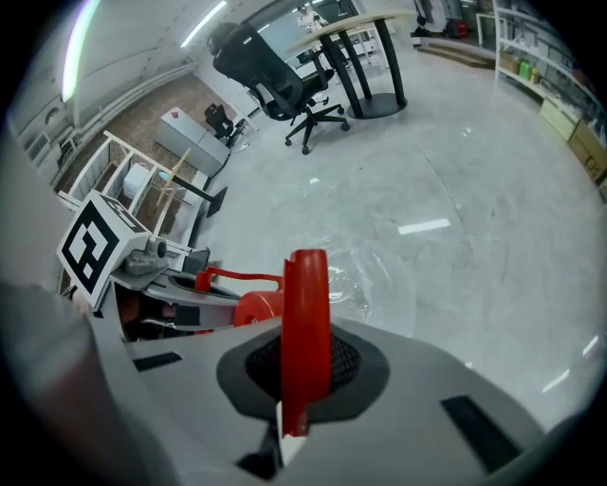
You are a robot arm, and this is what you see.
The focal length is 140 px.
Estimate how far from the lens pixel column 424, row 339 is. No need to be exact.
approximately 15 in

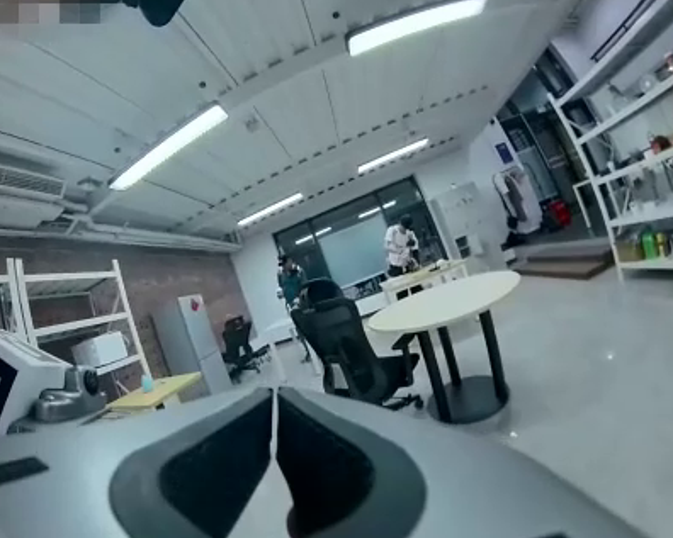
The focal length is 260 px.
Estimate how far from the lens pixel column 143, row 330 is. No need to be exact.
approximately 103 in

